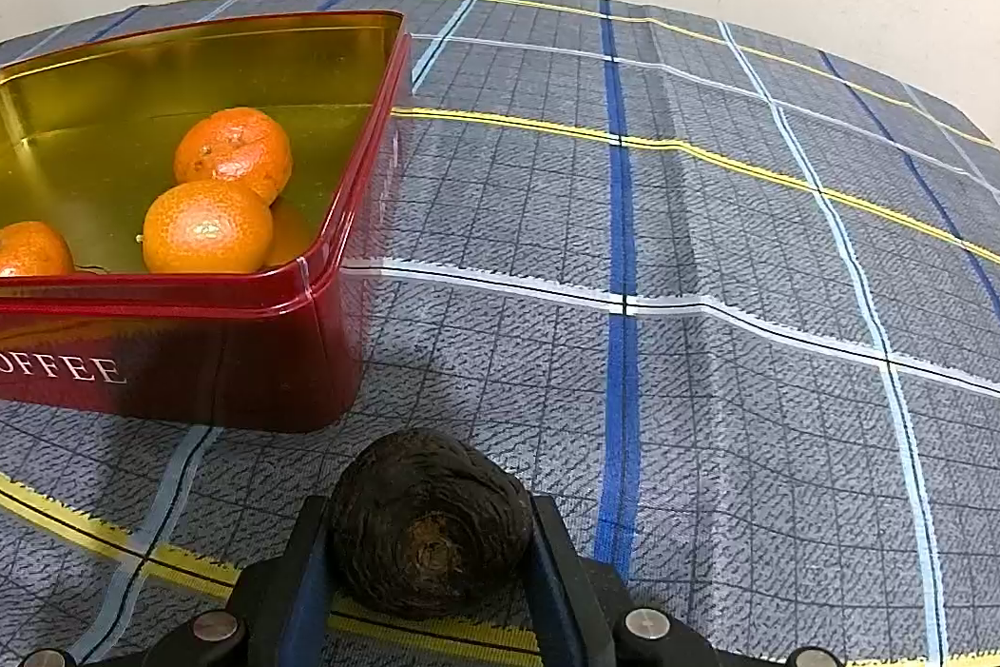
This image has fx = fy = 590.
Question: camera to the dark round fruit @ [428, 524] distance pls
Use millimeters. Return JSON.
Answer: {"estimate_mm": 102}

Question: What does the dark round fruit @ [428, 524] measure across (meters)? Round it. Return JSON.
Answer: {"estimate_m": 0.04}

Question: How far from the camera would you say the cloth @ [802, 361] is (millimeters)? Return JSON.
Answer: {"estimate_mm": 159}

